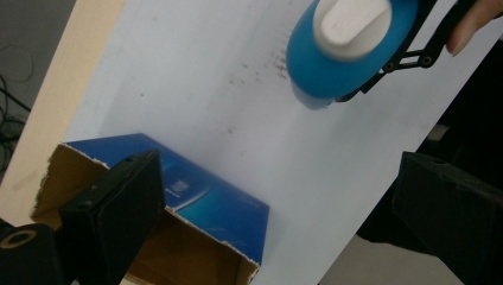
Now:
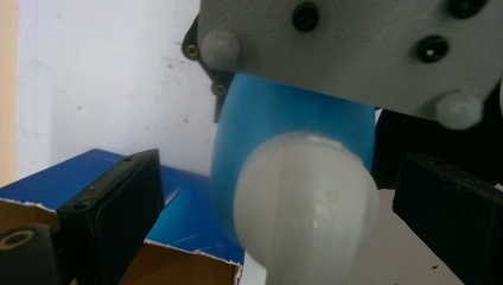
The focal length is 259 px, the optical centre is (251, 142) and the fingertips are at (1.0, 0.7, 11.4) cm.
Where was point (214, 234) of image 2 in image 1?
[239, 232]
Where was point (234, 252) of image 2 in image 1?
[254, 252]
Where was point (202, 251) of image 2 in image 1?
[229, 243]
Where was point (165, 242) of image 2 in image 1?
[199, 226]
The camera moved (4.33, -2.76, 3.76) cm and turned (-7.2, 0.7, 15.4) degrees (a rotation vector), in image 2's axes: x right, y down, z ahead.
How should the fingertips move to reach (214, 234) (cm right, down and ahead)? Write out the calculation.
Same point in image 1: (239, 232)
Lens distortion: small
Without the rotation = (239, 232) rotated by (7.2, -0.7, -15.4) degrees = (256, 198)
Shift in x = 256 - 214 = 42 px
Pixels from centre = 256 - 251 = 5 px
Depth = (focal length * move right - pixels from centre * move ahead) / shift = (259 * 4.33 - 5 * 3.76) / 42 = (1121.47 - 18.8) / 42 = 1102.67 / 42 = 26.3 cm
Right of the camera = (x - centre x) * depth / focal length = (214 - 251) * 26.3 / 259 = -3.8 cm
Down from the camera = (y - centre y) * depth / focal length = (234 - 142) * 26.3 / 259 = 9.3 cm
From the fingertips = (right, down, depth) - fingertips = (-3.8, 9.3, 26.3) - (1.0, 0.7, 11.4) = (-4.8, 8.6, 14.9) cm
Between the fingers? no
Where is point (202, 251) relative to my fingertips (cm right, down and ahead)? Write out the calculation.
Same point in image 1: (229, 243)
Lens distortion: small
Without the rotation = (229, 243) rotated by (7.2, -0.7, -15.4) degrees = (249, 210)
Shift in x = 249 - 202 = 47 px
Pixels from centre = 249 - 251 = -2 px
Depth = (focal length * move right - pixels from centre * move ahead) / shift = (259 * 4.33 - (-2) * 3.76) / 47 = (1121.47 - (-7.52)) / 47 = 1128.99 / 47 = 24.0 cm
Right of the camera = (x - centre x) * depth / focal length = (202 - 251) * 24.0 / 259 = -4.5 cm
Down from the camera = (y - centre y) * depth / focal length = (251 - 142) * 24.0 / 259 = 10.1 cm
From the fingertips = (right, down, depth) - fingertips = (-4.5, 10.1, 24.0) - (1.0, 0.7, 11.4) = (-5.5, 9.4, 12.6) cm
Between the fingers? no
